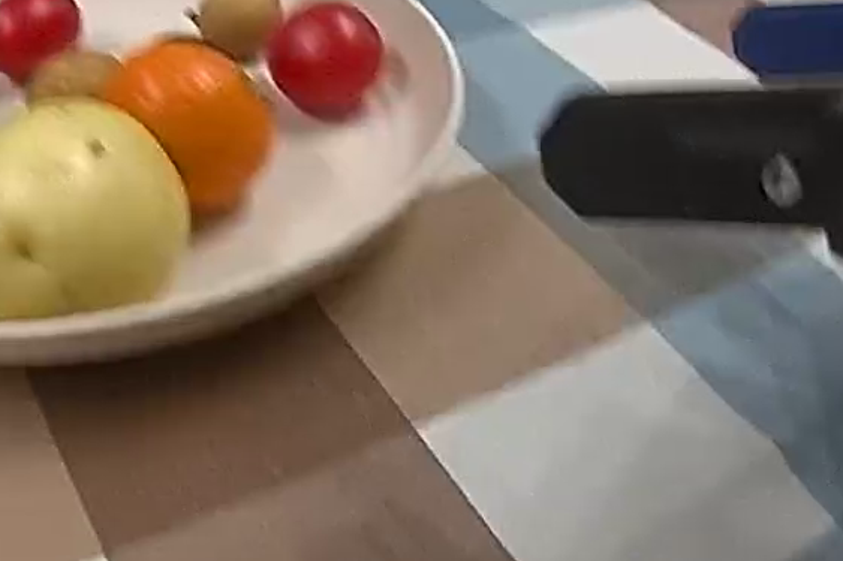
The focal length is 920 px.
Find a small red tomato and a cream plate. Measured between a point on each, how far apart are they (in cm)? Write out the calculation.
Small red tomato: at (325, 54), depth ≈ 23.3 cm
Cream plate: at (333, 189), depth ≈ 22.9 cm
Difference in the image plane ≈ 3.7 cm
Depth difference = 23.3 − 22.9 = 0.4 cm
Total distance = √(difference in the image plane² + depth difference²) = √(3.7² + 0.4²) = 3.7 cm
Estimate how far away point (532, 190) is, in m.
0.23
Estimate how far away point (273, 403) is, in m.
0.18
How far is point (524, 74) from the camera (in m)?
0.28
